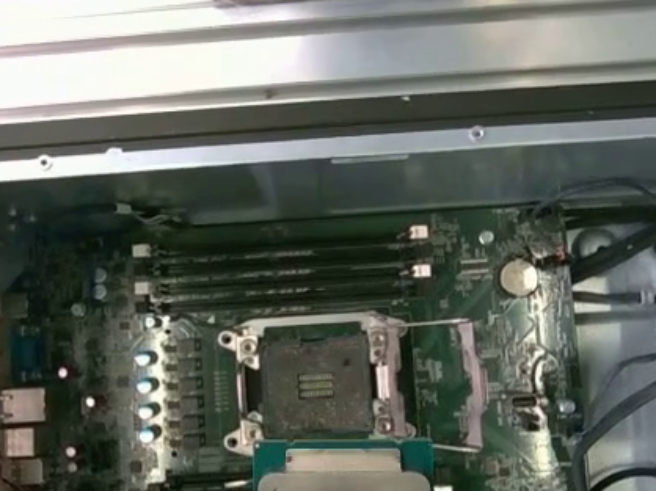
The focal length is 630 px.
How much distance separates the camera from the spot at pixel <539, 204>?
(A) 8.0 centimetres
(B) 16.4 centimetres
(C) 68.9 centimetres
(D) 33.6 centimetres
(D)
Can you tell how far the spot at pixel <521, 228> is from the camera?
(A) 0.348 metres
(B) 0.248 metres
(A)
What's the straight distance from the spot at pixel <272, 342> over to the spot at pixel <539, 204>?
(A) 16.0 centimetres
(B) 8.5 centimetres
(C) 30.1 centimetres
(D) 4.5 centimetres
(A)
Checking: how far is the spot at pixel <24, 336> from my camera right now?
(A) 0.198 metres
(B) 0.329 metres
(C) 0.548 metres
(B)
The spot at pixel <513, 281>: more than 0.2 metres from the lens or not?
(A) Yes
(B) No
(A)
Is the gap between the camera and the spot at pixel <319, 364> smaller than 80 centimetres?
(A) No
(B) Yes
(B)
